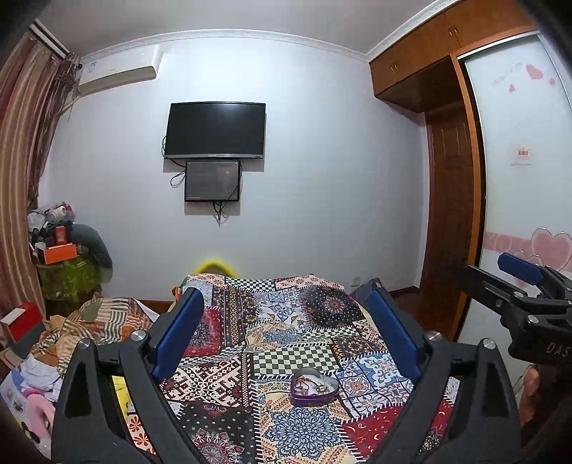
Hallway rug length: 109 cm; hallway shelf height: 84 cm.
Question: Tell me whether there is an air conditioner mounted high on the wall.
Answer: Yes, a white air conditioner is mounted high on the wall.

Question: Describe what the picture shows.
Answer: A dark gripper with blue pads reaches over a patchwork-covered bed in a room with two screens on a pale wall, a curtain and piled belongings on the left, and wooden cabinets on the right.

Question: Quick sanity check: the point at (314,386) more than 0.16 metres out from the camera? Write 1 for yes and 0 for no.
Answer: 1

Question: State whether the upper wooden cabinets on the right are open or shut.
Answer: Shut.

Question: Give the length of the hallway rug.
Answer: 109 cm.

